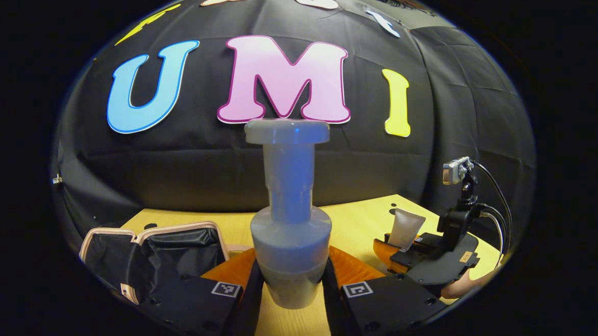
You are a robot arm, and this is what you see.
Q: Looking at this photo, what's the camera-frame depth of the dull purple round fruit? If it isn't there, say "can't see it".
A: can't see it
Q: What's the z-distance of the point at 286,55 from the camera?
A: 34.3 centimetres.
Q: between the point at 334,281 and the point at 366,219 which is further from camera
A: The point at 366,219.
